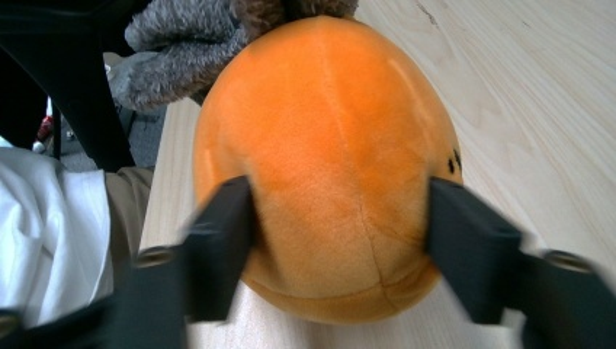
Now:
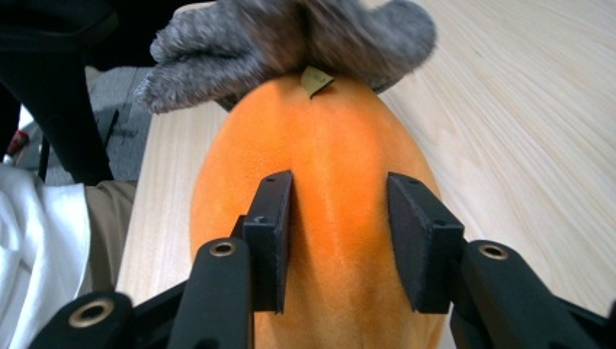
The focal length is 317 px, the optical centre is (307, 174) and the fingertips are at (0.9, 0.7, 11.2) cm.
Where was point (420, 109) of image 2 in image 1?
[459, 88]
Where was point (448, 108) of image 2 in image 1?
[491, 86]
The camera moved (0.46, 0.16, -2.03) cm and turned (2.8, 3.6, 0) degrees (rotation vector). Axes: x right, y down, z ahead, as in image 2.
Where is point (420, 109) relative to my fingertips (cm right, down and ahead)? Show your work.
Same point in image 1: (459, 88)
Lens distortion: small
Without the rotation = (459, 88) rotated by (-2.8, -3.6, 0) degrees = (434, 107)
Disparity in x = 434 − 420 = 14 px
Pixels from centre = 434 − 307 = 127 px
Depth = (focal length × move right − pixels from centre × move ahead) / disparity = (317 × 0.46 − 127 × (-2.03)) / 14 = (145.82 − (-257.81)) / 14 = 403.63 / 14 = 28.8 cm
Right of the camera = (x − centre x) × depth / focal length = (420 − 307) × 28.8 / 317 = 10.3 cm
Down from the camera = (y − centre y) × depth / focal length = (109 − 174) × 28.8 / 317 = -5.9 cm
Offset = (right, down, depth) − fingertips = (10.3, -5.9, 28.8) − (0.9, 0.7, 11.2) = (9.4, -6.6, 17.6) cm
Would the fingertips close on that exact spot? no
